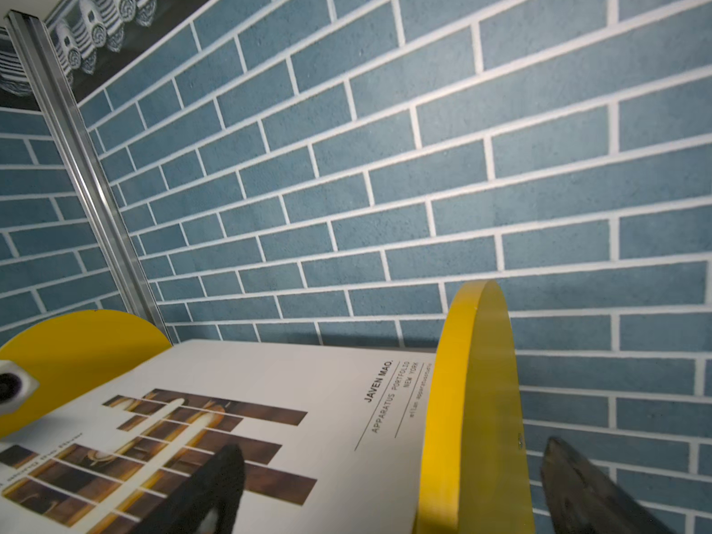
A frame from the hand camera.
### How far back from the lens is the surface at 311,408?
Estimated at 8.9in.

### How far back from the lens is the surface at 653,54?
Estimated at 8.1in.

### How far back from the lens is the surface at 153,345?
Estimated at 19.5in.

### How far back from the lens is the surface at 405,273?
Estimated at 13.7in.

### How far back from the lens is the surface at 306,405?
Estimated at 9.2in.

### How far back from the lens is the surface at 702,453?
Estimated at 9.5in.

